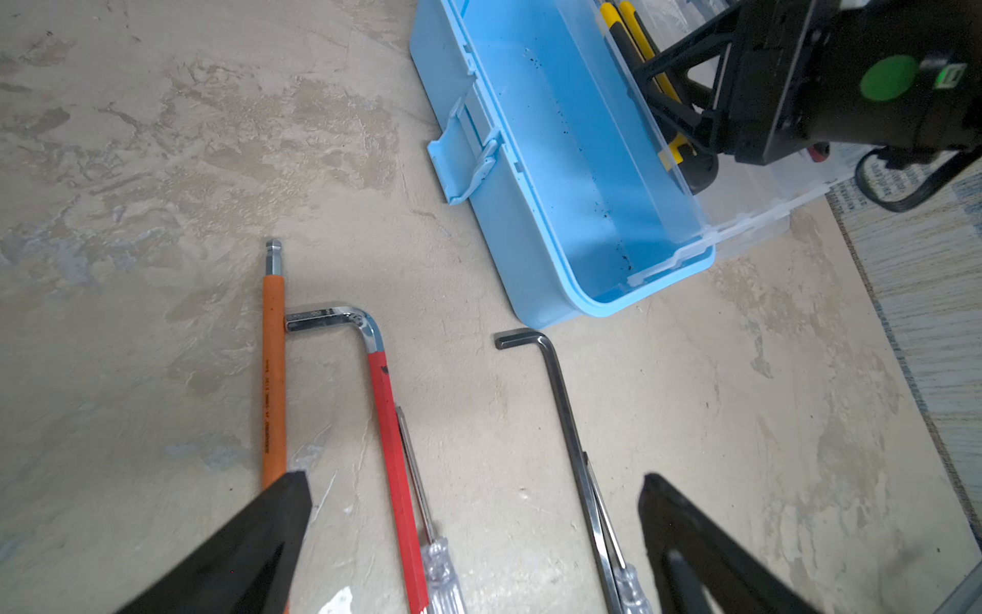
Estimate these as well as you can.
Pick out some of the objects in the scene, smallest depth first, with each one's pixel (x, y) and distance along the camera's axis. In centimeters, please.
orange hex key: [274, 435], 17.2 cm
clear handle screwdriver: [444, 590], 17.8 cm
blue plastic toolbox: [553, 151], 32.3 cm

